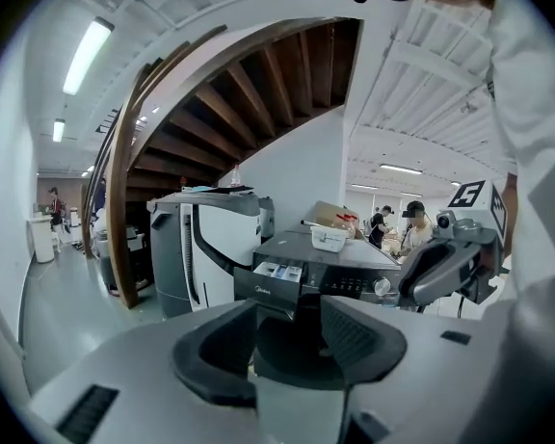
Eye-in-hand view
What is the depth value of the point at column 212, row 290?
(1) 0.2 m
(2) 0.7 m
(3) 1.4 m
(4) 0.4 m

2

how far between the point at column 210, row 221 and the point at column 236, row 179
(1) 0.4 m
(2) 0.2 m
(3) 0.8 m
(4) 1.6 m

1

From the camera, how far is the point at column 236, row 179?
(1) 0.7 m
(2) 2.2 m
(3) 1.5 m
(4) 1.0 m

4

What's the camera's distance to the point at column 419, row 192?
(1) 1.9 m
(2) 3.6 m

2

